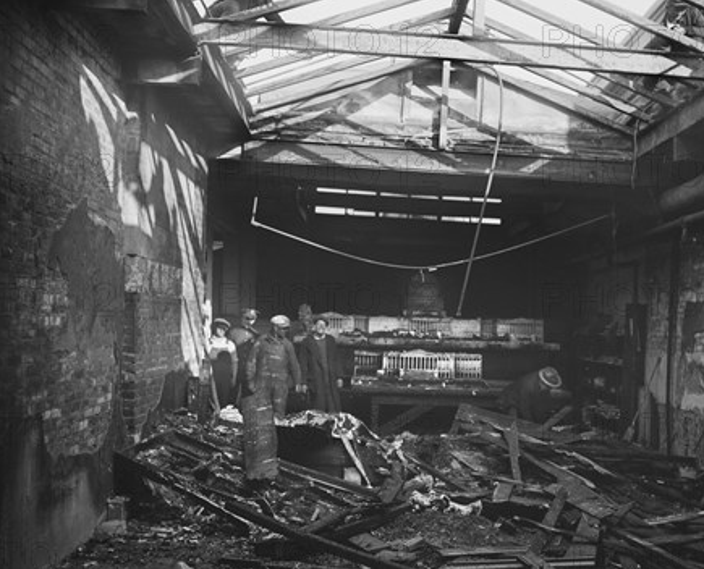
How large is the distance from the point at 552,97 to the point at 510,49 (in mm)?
2778

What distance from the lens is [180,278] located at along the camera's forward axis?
8.31m

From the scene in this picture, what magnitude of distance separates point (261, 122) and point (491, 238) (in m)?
8.54

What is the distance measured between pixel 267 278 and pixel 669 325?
9.88 metres

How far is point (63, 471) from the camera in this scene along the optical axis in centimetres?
523

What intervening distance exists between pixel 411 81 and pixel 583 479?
5.89 meters

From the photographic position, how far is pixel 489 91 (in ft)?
31.0

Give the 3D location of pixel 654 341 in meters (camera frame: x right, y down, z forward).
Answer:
(4.79, 0.91, 10.17)

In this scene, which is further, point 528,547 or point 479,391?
point 479,391

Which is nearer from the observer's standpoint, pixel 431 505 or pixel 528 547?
pixel 528 547

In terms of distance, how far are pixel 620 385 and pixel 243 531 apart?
772cm

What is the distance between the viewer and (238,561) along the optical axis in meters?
5.29

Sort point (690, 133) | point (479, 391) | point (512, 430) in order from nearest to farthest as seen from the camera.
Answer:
point (690, 133), point (512, 430), point (479, 391)

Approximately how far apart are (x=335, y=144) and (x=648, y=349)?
19.6ft

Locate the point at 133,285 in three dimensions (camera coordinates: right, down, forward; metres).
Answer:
(-2.14, 0.01, 6.51)

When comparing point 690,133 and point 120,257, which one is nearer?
point 120,257

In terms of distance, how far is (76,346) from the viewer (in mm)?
5428

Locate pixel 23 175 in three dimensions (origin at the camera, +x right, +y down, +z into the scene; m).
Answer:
(-2.24, -0.75, 4.57)

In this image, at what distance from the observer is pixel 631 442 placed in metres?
10.3

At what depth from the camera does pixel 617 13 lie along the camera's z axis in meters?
6.45

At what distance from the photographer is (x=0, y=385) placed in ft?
14.1

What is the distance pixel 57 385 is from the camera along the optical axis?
508 centimetres

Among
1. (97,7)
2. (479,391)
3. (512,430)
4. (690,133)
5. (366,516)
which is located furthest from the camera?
(479,391)
